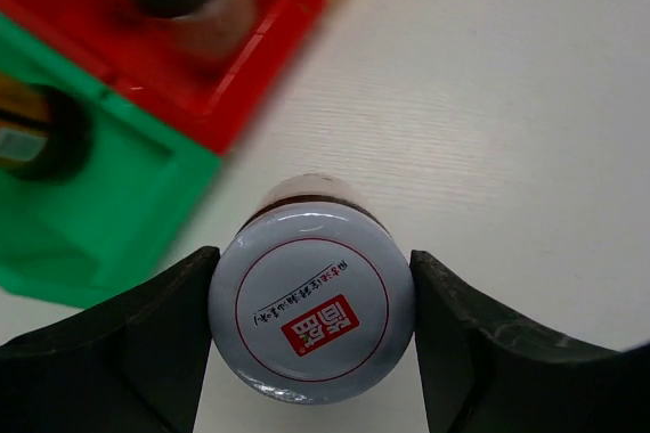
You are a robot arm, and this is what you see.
Estimate depth: the silver-lidded jar located at (313, 305). A rough figure will do. Answer in a sentence. -> The estimated depth of the silver-lidded jar located at (313, 305) from the camera is 121 millimetres.
The silver-lidded jar located at (313, 305) — how wide is it in reality? A rough figure will do. Answer in a sentence. -> The span of the silver-lidded jar located at (313, 305) from edge to edge is 57 millimetres.
what depth is the green tray located at (74, 243) at
A rough figure will do. Answer in a sentence. -> The range from the camera to the green tray located at (74, 243) is 314 millimetres.
